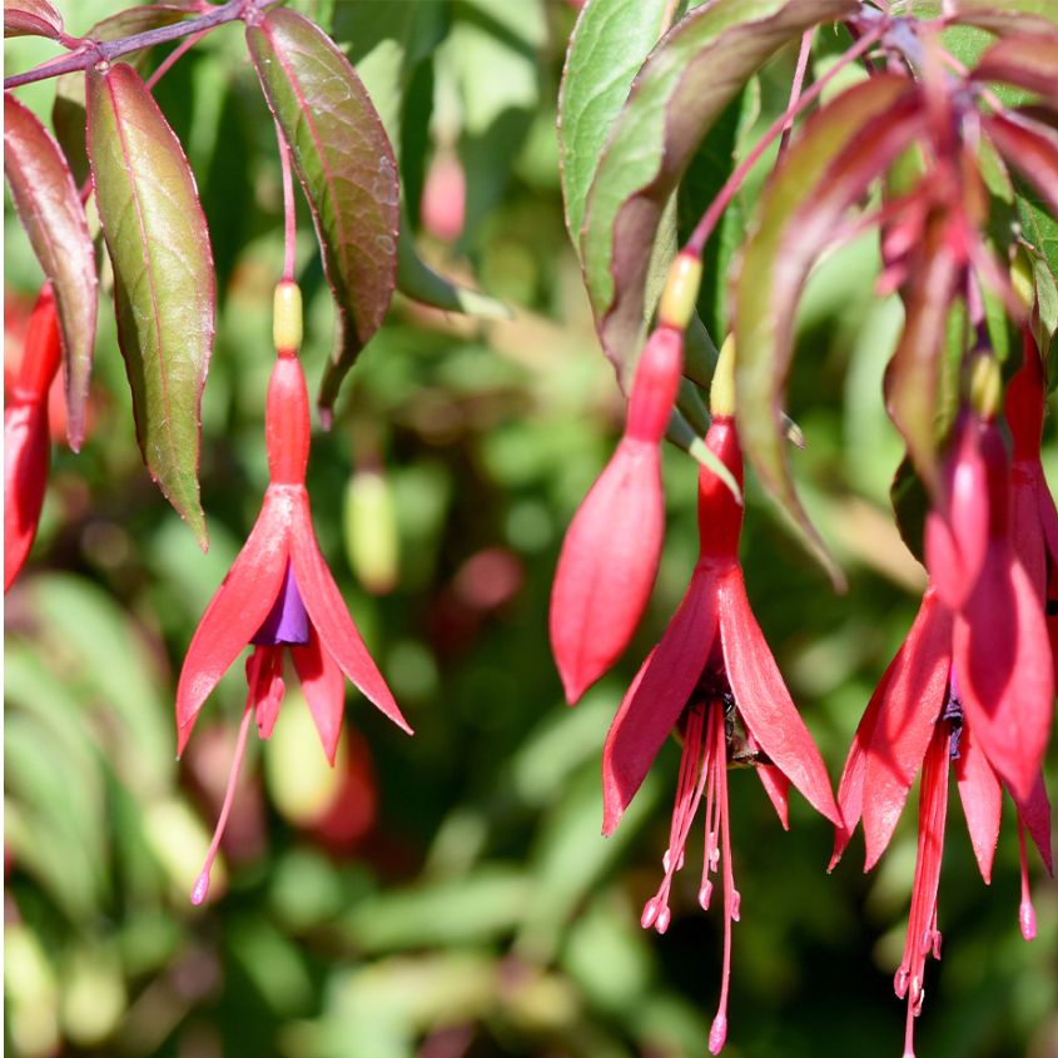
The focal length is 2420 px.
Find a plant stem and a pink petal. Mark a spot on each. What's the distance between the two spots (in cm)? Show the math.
Plant stem: pixel (766, 140), depth ≈ 19.9 cm
Pink petal: pixel (905, 723), depth ≈ 21.7 cm
Difference across the image ≈ 5.0 cm
Depth difference = 21.7 − 19.9 = 1.8 cm
Straight-line distance = √(difference across the image² + depth difference²) = √(5.0² + 1.8²) = 5.3 cm
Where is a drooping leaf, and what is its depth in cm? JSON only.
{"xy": [796, 249], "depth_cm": 18.4}
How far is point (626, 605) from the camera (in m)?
0.195
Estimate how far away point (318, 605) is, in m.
0.224
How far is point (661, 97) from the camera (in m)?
0.203
